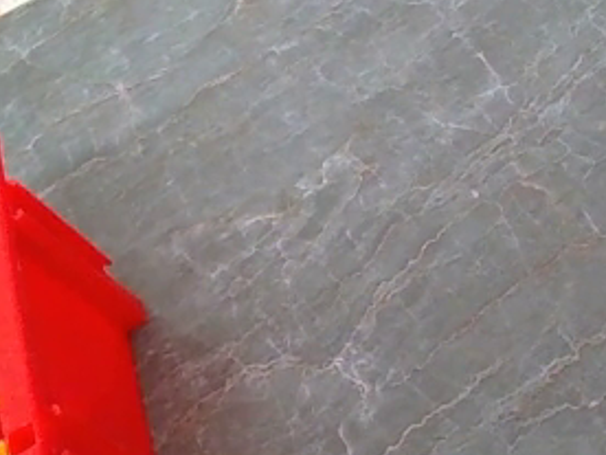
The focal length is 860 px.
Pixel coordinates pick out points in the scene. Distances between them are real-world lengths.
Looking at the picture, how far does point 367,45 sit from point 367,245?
3.99 inches

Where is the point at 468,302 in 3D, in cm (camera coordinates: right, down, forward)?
(5.4, 2.4, 27.4)

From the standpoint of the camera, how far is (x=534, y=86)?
313 mm

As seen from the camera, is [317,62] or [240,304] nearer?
[240,304]

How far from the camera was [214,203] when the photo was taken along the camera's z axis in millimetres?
353

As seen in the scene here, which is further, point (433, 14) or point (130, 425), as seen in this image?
point (433, 14)

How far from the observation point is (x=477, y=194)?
0.297 m

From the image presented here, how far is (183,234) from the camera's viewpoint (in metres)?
0.350

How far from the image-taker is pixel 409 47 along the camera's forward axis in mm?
355

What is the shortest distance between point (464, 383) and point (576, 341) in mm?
37

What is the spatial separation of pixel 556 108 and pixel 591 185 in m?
0.038

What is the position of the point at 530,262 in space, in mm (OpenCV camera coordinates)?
(74, 11, 272)

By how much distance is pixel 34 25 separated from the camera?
1.608 ft

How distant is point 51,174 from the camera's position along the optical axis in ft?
1.340

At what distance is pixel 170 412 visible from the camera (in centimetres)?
30.2

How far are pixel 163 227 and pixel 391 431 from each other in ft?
0.464

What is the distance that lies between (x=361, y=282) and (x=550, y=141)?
0.270 feet

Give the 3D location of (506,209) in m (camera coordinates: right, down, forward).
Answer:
(0.069, -0.006, 0.287)

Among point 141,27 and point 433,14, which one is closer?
point 433,14

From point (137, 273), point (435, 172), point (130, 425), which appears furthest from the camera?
point (137, 273)

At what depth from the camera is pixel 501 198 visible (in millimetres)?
291

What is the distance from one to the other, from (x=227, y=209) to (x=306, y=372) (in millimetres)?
86

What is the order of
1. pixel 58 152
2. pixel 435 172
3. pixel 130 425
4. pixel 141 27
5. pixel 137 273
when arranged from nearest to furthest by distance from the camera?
1. pixel 130 425
2. pixel 435 172
3. pixel 137 273
4. pixel 58 152
5. pixel 141 27
